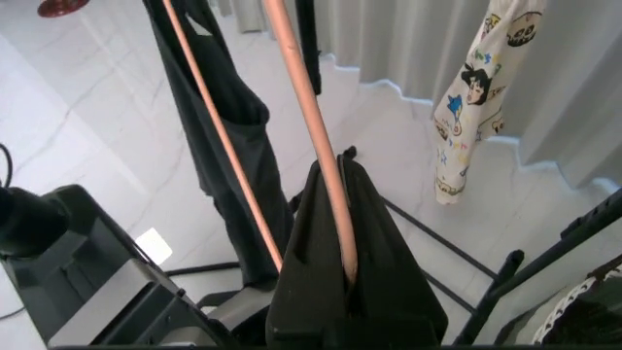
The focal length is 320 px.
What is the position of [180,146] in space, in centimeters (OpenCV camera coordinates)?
(-58.4, -12.3, 142.1)

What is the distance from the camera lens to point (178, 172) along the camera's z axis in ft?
4.394

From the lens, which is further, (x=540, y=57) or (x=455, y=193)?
(x=540, y=57)

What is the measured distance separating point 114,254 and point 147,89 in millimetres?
1465

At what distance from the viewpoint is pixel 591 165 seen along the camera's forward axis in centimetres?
102.9

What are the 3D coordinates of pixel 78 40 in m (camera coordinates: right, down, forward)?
(-1.517, -0.874, 2.033)

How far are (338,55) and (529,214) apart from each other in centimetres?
111.1

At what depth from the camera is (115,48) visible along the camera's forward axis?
1931mm

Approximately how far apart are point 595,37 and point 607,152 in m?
0.364

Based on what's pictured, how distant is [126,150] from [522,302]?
165.9 cm

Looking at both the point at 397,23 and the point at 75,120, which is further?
the point at 75,120

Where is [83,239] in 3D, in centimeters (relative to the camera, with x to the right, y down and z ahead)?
(-33.7, 10.0, 46.1)

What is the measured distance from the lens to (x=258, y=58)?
1767 millimetres

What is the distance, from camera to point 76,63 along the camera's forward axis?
188.6 centimetres

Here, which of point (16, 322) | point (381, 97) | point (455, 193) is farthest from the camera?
point (381, 97)

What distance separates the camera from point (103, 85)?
5.706ft

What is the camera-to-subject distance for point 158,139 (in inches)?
57.44

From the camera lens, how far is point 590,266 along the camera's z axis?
3.181ft

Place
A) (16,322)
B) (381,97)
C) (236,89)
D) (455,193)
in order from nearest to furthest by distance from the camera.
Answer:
(236,89) < (455,193) < (16,322) < (381,97)

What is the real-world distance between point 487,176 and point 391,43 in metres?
0.708

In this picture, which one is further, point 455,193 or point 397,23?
point 397,23

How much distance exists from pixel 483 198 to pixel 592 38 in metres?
0.570

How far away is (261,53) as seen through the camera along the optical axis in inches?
70.51
